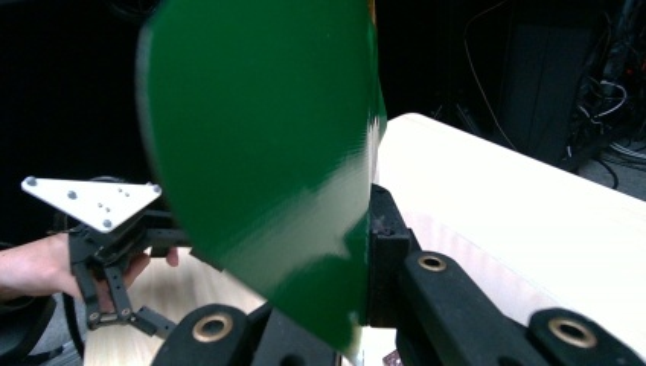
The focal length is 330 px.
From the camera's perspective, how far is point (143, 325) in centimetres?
28.3

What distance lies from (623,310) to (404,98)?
3.900 ft

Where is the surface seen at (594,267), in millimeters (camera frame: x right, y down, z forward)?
(263, 82, 318)

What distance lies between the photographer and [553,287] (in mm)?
310

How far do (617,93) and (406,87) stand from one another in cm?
83.6

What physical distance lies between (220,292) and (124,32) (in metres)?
0.73

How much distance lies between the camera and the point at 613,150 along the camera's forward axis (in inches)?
55.94

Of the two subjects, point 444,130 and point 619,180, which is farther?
point 619,180

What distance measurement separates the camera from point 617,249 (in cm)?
32.8

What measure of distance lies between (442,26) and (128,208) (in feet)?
4.38

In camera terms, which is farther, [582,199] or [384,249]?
[582,199]

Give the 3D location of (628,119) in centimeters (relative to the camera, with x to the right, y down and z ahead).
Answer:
(129.7, -26.8, 139.5)

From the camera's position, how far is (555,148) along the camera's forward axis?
124.2 centimetres

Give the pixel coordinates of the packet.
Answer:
[267,153]

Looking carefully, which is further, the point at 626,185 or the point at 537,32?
the point at 626,185

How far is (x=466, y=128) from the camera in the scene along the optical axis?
1432 mm

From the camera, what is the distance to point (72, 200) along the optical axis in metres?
0.27

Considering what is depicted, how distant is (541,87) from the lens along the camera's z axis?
1.17 metres
